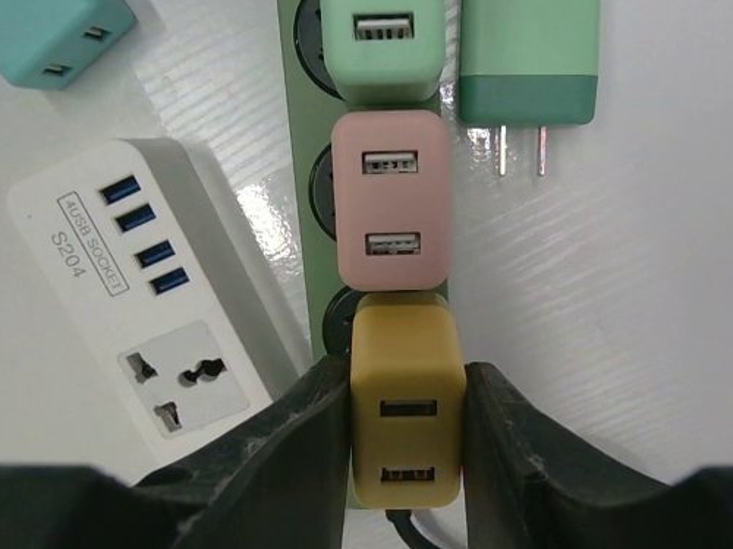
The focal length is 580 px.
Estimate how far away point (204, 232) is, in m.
0.193
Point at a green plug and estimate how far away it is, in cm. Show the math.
Position in the image: (529, 24)
Endpoints: (461, 65), (597, 68)
Size in the image = √((597 - 461)² + (68 - 65)²) = 136 px
True size ≈ 4.0 cm
Distance = focal length · true size / size in the image = 580 · 4.0 / 136 = 17.1 cm
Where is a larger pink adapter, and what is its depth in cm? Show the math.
Position in the image: (389, 154)
Endpoints: (389, 112), (395, 291)
Size in the image = √((395 - 389)² + (291 - 112)²) = 179 px
True size ≈ 4.0 cm
Distance = focal length · true size / size in the image = 580 · 4.0 / 179 = 13.0 cm
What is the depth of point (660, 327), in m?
0.215
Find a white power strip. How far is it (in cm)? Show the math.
Position in the image: (122, 229)
Endpoints: (81, 331), (231, 244)
Size in the image = √((231 - 81)² + (331 - 244)²) = 173 px
True size ≈ 5.6 cm
Distance = focal length · true size / size in the image = 580 · 5.6 / 173 = 18.8 cm
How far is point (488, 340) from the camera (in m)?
0.217
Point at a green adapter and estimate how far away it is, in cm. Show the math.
Position in the image: (383, 19)
Endpoints: (323, 28), (444, 28)
Size in the image = 444 - 323 = 121 px
True size ≈ 2.5 cm
Distance = focal length · true size / size in the image = 580 · 2.5 / 121 = 12.0 cm
